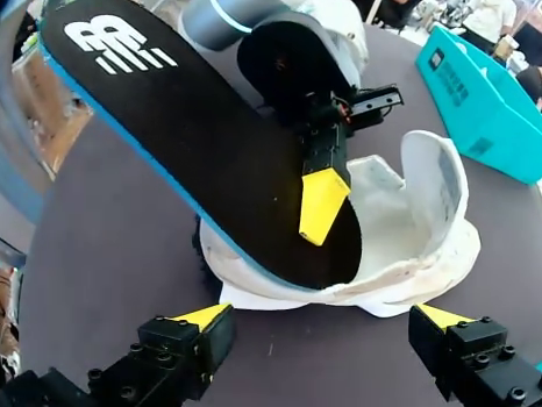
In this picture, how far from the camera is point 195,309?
205 millimeters.

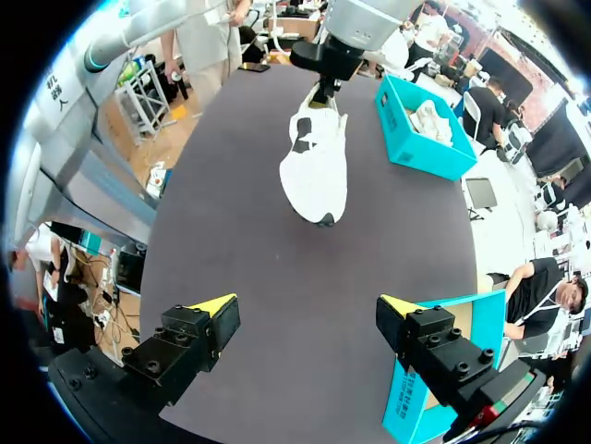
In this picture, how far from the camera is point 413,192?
512 millimeters.

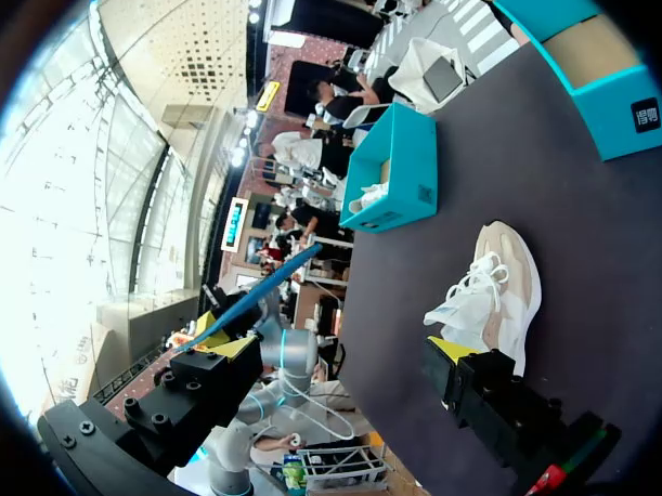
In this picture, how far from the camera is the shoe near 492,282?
228 millimeters.

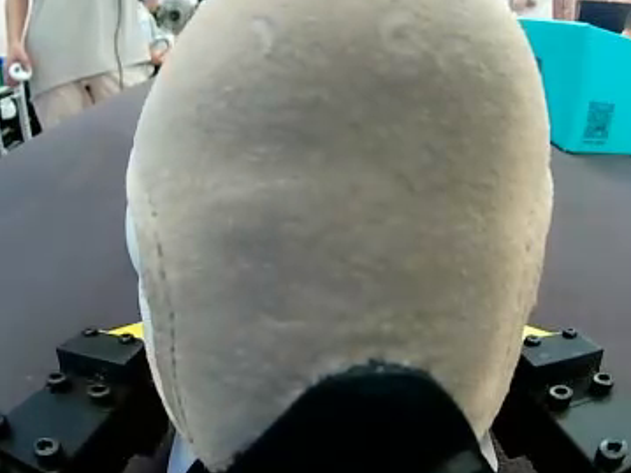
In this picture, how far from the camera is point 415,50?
41 millimeters.

